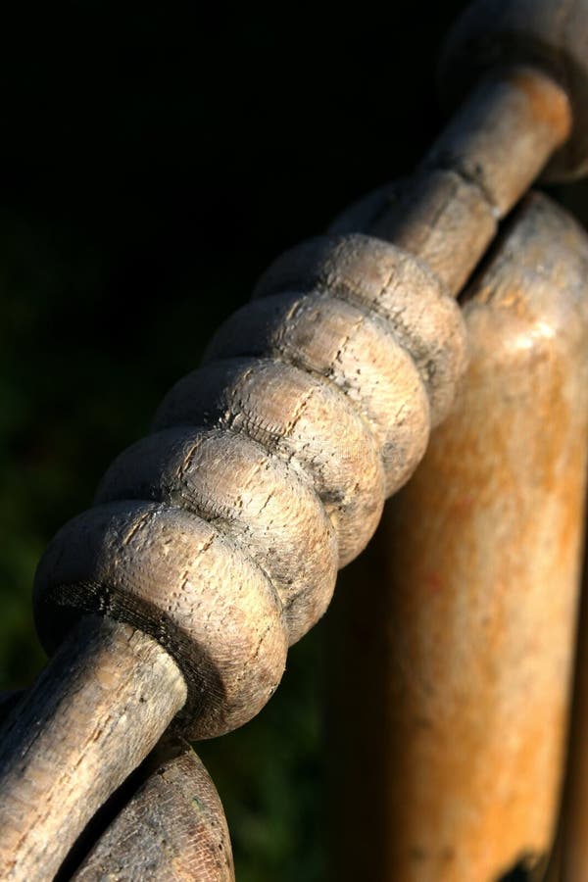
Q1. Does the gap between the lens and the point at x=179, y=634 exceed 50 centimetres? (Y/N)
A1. N

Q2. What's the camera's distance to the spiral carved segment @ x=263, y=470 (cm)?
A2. 37.3

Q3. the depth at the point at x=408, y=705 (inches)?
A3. 21.1

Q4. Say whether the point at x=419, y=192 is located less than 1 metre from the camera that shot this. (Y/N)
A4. Y

